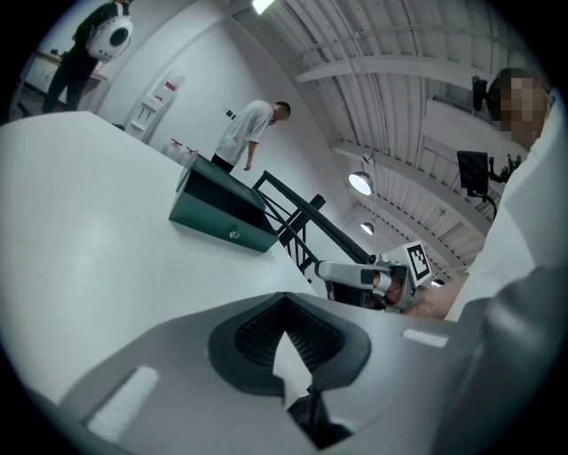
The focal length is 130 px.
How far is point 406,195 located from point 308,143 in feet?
8.094

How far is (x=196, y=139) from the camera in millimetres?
1692

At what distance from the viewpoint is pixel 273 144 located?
7.529 ft

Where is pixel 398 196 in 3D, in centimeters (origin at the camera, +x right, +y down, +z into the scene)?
(278.6, -72.8, 261.8)

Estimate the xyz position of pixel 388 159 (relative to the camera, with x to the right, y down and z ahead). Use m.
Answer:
(1.931, -1.248, 1.953)

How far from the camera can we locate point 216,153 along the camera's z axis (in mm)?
1262

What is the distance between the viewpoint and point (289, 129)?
222.3 centimetres

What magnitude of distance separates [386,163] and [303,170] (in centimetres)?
172.5

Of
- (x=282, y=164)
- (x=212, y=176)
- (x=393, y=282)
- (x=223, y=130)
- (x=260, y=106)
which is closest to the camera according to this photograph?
(x=393, y=282)

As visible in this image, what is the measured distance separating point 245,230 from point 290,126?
271.4 centimetres

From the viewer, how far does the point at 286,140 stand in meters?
2.344

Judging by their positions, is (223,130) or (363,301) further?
(223,130)

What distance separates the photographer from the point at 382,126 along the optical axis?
155.0 centimetres

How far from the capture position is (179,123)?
138.7cm

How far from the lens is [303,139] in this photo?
8.073ft

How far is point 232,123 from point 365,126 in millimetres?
2245

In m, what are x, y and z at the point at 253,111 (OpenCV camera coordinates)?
(-0.305, -1.159, 1.082)

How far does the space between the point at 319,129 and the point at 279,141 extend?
1.014 m

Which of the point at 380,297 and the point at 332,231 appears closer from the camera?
the point at 380,297

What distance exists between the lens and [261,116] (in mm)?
1113

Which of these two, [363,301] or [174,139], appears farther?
[174,139]

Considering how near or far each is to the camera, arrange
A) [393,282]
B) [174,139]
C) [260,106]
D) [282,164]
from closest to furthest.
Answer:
[393,282] → [260,106] → [174,139] → [282,164]

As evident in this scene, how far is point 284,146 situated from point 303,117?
0.705 m
